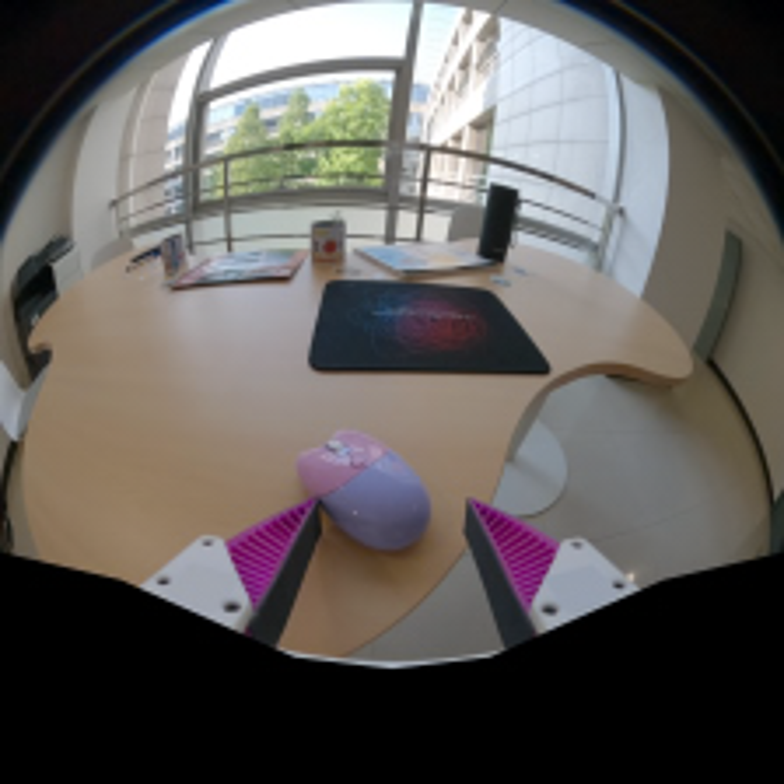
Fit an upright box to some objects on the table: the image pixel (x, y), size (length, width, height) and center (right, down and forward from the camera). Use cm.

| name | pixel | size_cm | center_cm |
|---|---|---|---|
| pink and purple mouse | [376, 498] | [8.7, 5.7, 4.0] | [-1.8, 6.6, 19.1] |

